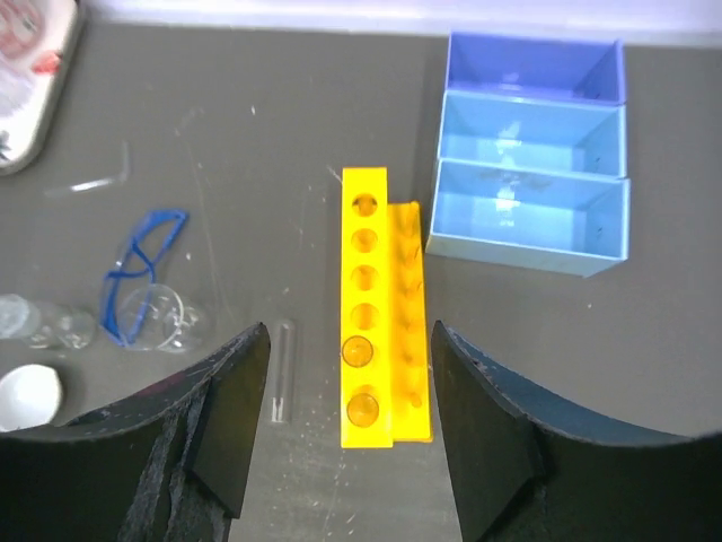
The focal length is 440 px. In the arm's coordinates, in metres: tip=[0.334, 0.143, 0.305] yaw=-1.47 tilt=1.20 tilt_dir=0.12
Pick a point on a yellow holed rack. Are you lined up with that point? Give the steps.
Yellow holed rack: pixel (385, 358)
Where the gripper would land, going straight down: (367, 384)
Gap right in the image ≈ 0.014 m
Gap up in the image ≈ 0.020 m
Image right, in the arm's axes = (cos(yaw), sin(yaw)) = (cos(-1.47), sin(-1.47)) = (0.101, -0.995)
Image up, in the arm's axes = (-sin(yaw), cos(yaw)) = (0.995, 0.101)
Move = gap right × image right + gap up × image up = 0.014 × (0.101, -0.995) + 0.020 × (0.995, 0.101) = (0.021, -0.012) m
Target = tip + move = (0.334, 0.143) + (0.021, -0.012) = (0.355, 0.131) m
Length of the move = √(0.021² + (-0.012)²) = 0.024 m
Lined up (within 0.02 m)? 0.024 ≥ 0.02, so no
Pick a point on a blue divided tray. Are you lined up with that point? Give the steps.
Blue divided tray: pixel (517, 67)
Where the gripper would land, going straight down: (367, 384)
Gap right in the image ≈ 0.162 m
Gap up in the image ≈ 0.338 m
Image right, in the arm's axes = (cos(yaw), sin(yaw)) = (cos(-1.47), sin(-1.47)) = (0.101, -0.995)
Image up, in the arm's axes = (-sin(yaw), cos(yaw)) = (0.995, 0.101)
Move = gap right × image right + gap up × image up = 0.162 × (0.101, -0.995) + 0.338 × (0.995, 0.101) = (0.353, -0.127) m
Target = tip + move = (0.334, 0.143) + (0.353, -0.127) = (0.687, 0.016) m
Length of the move = √(0.353² + (-0.127)²) = 0.375 m
Lined up (within 0.02 m)? 0.375 ≥ 0.02, so no
